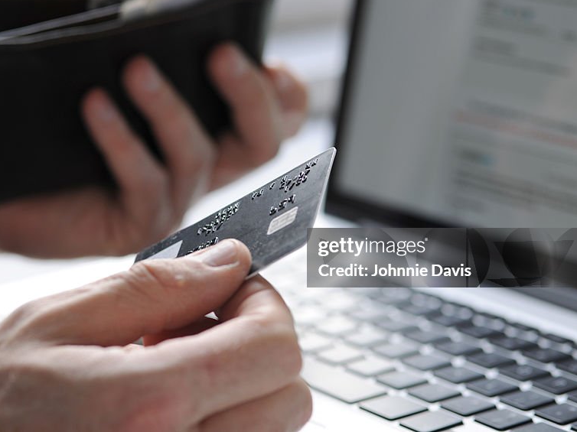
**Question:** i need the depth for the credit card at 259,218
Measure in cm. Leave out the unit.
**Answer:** 47.8

